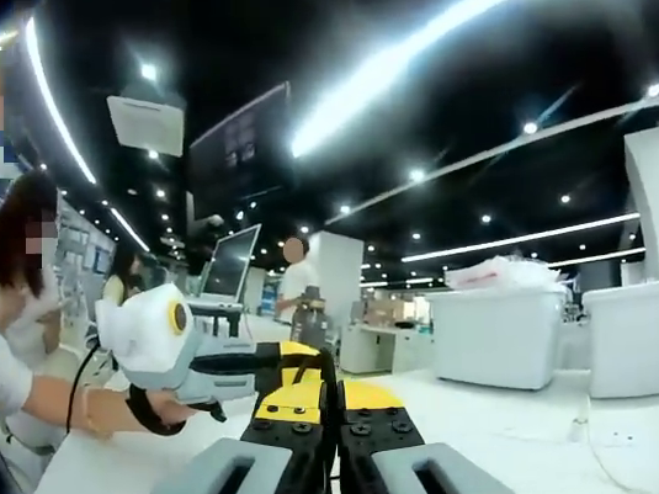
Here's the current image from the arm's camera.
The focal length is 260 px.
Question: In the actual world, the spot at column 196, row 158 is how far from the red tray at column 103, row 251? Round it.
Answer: There isn't a red tray in this view.

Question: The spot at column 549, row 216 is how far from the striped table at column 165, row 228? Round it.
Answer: I'd need a view that shows the striped table, and this one doesn't.

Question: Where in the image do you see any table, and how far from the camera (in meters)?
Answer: column 525, row 420, 0.3 m

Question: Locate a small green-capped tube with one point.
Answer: I'd need a view that shows the small green-capped tube, and this one doesn't.

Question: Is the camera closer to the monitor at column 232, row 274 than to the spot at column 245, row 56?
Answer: yes

